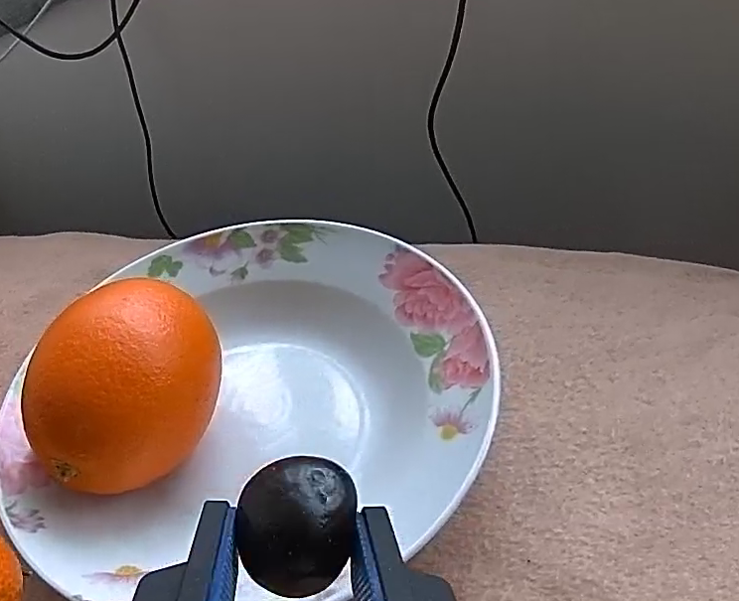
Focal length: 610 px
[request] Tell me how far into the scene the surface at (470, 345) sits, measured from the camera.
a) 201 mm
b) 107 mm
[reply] a
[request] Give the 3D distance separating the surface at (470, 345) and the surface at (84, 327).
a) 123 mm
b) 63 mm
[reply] a
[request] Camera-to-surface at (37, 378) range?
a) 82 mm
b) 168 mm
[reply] b
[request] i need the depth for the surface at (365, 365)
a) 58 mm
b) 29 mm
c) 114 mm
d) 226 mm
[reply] d
